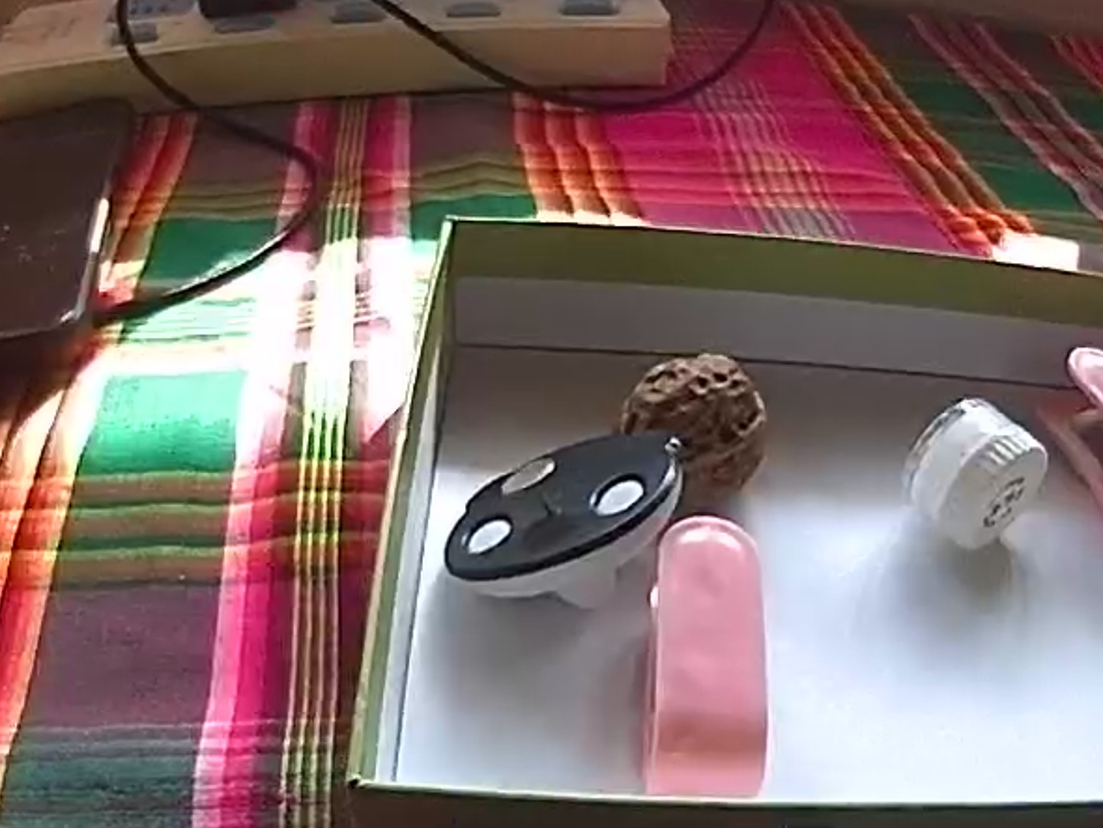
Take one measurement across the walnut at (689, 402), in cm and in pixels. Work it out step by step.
True size: about 2.9 cm
Opposite edges: (648, 370), (761, 459)
Size in pixels = sqrt((761 - 648)^2 + (459 - 370)^2) = 144 px
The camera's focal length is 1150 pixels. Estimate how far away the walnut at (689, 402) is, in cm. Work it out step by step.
Depth = focal length * true size / size in pixels = 1150 * 2.9 / 144 = 23.2 cm
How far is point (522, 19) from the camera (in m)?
0.37
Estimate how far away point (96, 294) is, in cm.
26.4
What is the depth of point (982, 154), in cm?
38.9
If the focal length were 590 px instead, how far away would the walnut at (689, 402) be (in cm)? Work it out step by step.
Depth = focal length * true size / size in pixels = 590 * 2.9 / 144 = 11.9 cm
